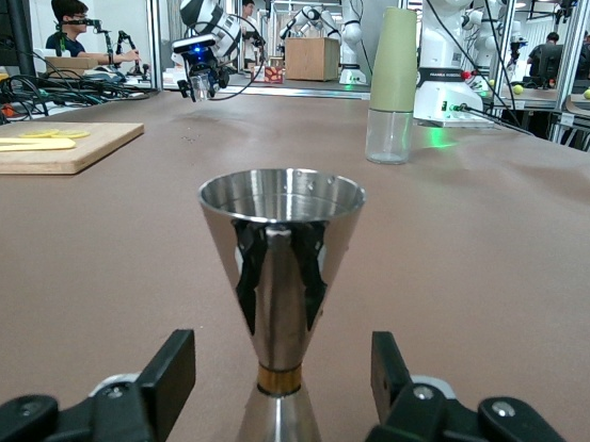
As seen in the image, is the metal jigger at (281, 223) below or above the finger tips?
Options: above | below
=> above
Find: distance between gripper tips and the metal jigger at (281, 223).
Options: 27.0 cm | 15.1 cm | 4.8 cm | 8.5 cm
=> 8.5 cm
